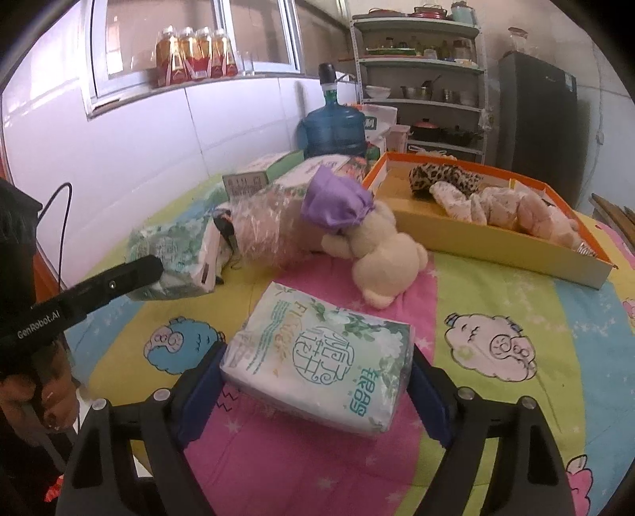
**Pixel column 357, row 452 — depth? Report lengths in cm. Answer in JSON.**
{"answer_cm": 9.4}

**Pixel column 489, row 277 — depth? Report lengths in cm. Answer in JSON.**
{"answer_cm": 16.3}

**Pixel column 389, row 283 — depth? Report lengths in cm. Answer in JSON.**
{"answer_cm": 15.4}

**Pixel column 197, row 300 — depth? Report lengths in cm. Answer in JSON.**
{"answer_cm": 19.5}

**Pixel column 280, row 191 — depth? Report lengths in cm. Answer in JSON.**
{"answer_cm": 19.5}

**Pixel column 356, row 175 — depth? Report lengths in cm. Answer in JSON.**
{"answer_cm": 23.1}

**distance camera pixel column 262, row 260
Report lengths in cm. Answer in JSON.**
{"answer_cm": 18.4}

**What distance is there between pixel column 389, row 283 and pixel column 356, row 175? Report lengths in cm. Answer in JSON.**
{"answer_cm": 13.3}

